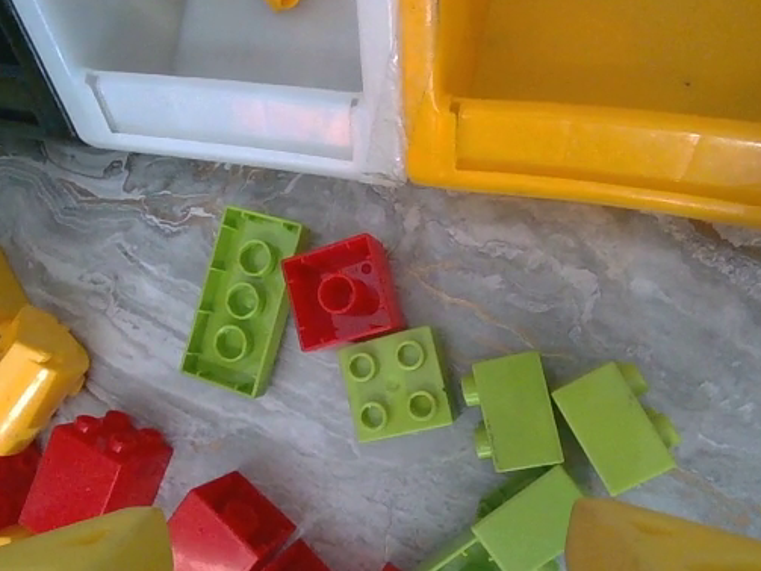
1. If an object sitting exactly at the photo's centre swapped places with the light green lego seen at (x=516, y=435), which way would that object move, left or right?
right
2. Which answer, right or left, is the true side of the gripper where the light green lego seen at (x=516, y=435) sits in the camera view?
right
